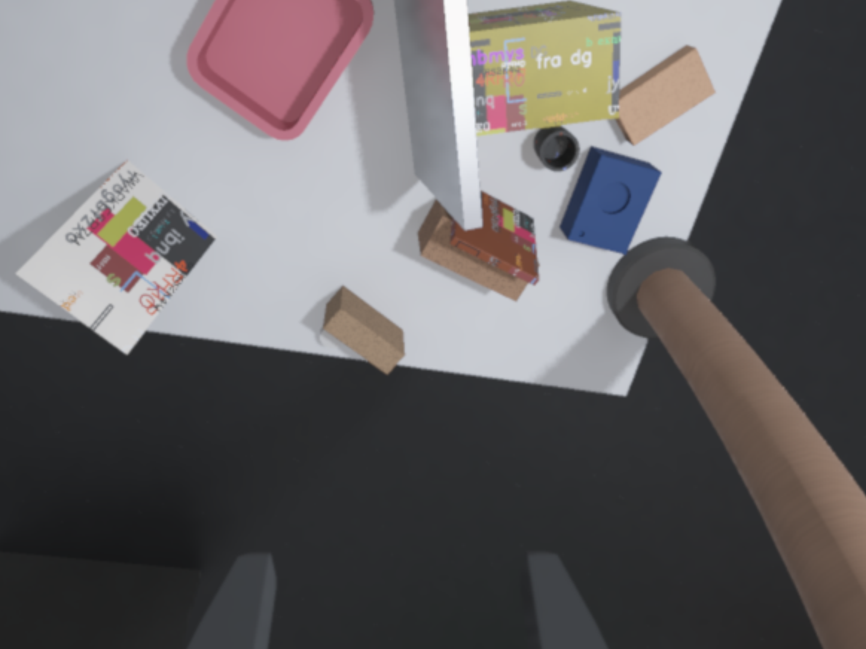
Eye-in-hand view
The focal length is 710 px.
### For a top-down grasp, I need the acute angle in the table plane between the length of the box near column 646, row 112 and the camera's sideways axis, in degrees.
34°

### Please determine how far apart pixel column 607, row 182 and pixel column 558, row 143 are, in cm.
5.0cm

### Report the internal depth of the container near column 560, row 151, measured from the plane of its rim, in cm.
2.7cm

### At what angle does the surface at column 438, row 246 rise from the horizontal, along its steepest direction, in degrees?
1°

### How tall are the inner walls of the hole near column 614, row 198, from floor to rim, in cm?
0.5cm

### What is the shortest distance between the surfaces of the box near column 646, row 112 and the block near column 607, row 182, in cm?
1.1cm

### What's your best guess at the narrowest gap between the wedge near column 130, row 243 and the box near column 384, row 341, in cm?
10.5cm

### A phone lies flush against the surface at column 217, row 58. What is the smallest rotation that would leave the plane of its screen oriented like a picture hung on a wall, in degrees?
89°

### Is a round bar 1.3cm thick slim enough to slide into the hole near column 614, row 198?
yes

